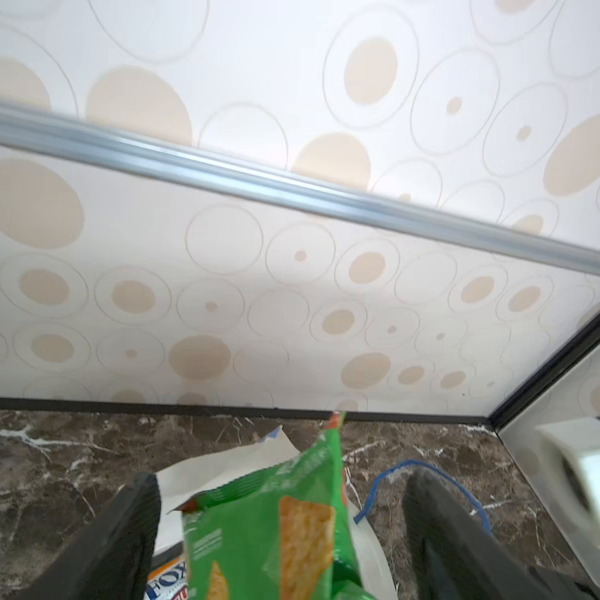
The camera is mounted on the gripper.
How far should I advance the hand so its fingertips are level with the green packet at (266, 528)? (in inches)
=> Approx. 1.3 in.
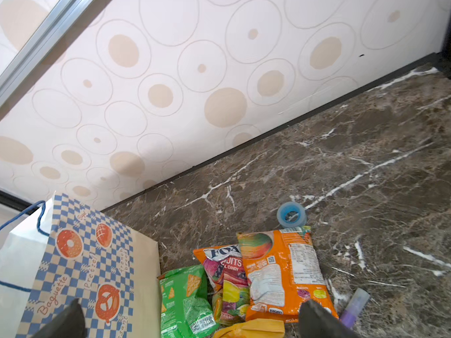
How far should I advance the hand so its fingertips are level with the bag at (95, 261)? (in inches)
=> Approx. 8.7 in.
